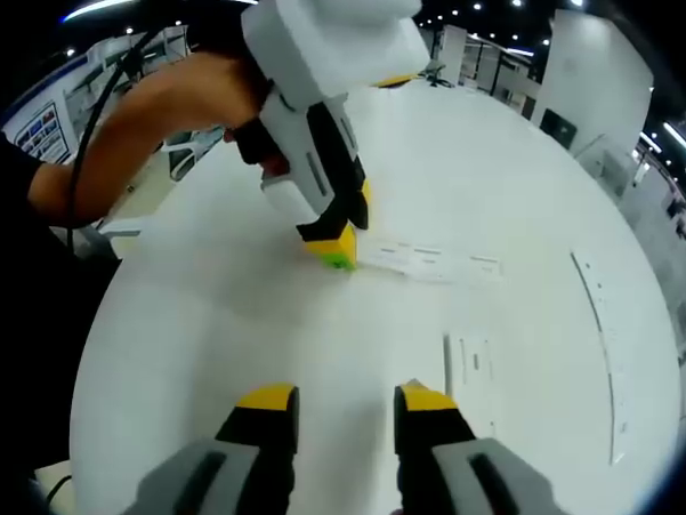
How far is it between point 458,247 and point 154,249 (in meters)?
0.315

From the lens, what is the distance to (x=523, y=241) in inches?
9.03

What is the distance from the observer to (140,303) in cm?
16.2

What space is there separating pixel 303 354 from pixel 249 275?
3.15 inches

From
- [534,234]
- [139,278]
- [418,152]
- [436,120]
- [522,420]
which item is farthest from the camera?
[436,120]

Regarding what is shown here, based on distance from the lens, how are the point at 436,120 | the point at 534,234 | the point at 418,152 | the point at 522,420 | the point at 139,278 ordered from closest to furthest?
the point at 522,420
the point at 139,278
the point at 534,234
the point at 418,152
the point at 436,120

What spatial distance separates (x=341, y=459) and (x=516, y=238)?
0.924 ft

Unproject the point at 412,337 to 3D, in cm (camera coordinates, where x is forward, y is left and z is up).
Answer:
(15.9, -4.9, -5.6)

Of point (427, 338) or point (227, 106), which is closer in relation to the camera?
point (227, 106)

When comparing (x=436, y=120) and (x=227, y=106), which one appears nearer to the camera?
(x=227, y=106)

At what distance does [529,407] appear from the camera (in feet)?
0.384

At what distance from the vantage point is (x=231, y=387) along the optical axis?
13.0 centimetres

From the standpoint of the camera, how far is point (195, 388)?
0.412 ft

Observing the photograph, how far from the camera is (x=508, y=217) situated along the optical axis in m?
0.255

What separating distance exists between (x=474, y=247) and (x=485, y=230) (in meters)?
0.039

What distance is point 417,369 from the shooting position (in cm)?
14.4

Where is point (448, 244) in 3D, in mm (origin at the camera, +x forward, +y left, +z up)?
(217, -101, 13)

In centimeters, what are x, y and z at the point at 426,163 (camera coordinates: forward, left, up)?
(31.7, -12.0, 13.7)

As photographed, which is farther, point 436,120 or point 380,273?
point 436,120

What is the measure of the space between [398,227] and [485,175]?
222 mm

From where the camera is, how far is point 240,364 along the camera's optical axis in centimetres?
14.1

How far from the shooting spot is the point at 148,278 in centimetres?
17.9

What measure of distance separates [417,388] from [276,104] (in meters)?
0.137
